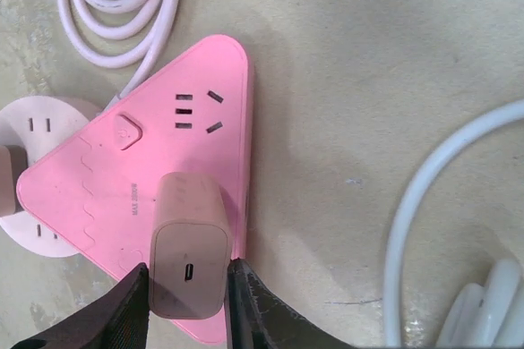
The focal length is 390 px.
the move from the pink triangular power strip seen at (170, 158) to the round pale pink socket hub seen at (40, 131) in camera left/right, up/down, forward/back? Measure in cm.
left: 8.4 centimeters, up: 2.3 centimeters and forward: 5.4 centimeters
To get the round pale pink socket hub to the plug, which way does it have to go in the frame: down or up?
down
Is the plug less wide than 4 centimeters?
yes
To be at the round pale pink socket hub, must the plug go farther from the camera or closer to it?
farther
